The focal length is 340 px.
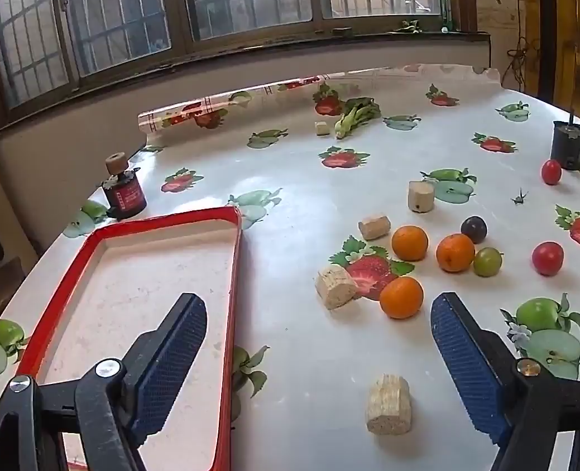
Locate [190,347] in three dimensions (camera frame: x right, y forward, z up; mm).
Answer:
(-32, 101, -36)

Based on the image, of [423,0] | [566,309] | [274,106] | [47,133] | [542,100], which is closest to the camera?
[566,309]

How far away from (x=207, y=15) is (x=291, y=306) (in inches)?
61.40

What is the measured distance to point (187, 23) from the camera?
1.30 m

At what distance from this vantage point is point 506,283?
0.865 feet

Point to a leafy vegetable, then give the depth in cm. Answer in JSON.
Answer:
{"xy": [356, 115], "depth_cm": 61.7}

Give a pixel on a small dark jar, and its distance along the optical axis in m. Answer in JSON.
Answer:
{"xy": [126, 191], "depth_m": 0.461}

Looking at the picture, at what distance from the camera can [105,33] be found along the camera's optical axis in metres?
1.38

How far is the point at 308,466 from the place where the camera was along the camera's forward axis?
7.10 inches

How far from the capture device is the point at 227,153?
0.62 meters

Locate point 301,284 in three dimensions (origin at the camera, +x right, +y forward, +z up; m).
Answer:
(0.010, 0.316, -0.046)

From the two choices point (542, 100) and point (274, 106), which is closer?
point (274, 106)

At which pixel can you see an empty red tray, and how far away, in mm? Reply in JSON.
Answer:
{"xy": [139, 290], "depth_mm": 339}

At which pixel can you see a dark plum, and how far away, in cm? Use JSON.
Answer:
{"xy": [473, 229], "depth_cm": 30.7}

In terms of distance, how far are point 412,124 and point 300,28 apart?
101.8 centimetres

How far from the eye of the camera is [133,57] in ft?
4.80

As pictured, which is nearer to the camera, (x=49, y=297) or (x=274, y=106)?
(x=49, y=297)

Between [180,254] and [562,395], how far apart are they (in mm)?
374

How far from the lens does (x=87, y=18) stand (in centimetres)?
130.3

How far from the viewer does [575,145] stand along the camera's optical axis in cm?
36.2

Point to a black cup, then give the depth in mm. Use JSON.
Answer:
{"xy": [568, 145], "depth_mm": 370}

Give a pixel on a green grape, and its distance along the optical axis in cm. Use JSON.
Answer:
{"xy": [487, 260], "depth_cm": 26.9}

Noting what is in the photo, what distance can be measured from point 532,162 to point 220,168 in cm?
50.7
